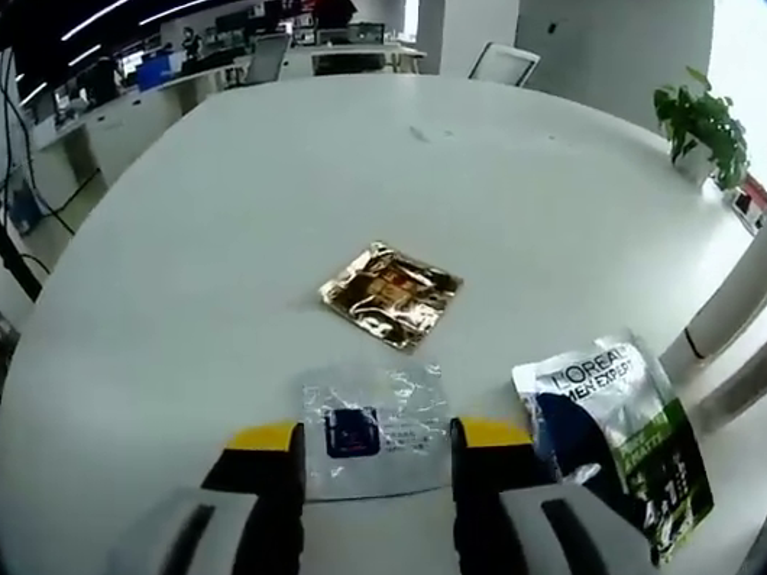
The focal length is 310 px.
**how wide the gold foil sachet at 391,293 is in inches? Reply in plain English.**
My estimate is 2.6 inches.

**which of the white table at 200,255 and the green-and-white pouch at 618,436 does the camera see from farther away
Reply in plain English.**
Probably the white table.

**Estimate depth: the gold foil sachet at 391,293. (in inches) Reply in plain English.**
Roughly 7.0 inches from the viewpoint.

